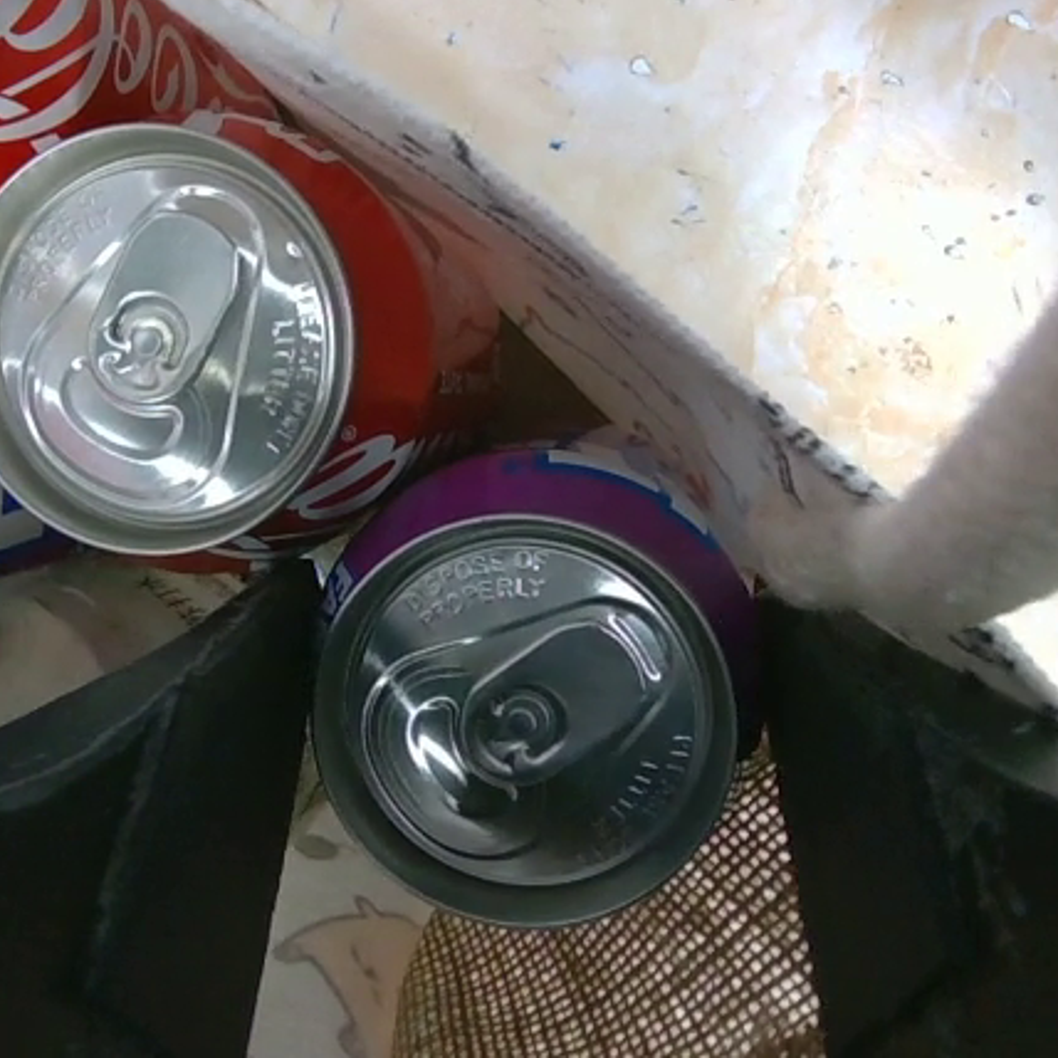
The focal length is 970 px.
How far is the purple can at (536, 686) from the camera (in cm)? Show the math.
Physical span ≈ 6.0 cm
Edge pixels: (536, 446), (536, 925)
Span in pixels = 925 - 446 = 479 px
Distance from the camera = focal length · physical span / span in pixels = 970 · 6.0 / 479 = 12.2 cm
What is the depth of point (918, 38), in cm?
21.6
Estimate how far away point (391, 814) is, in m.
0.117
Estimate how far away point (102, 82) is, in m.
0.134
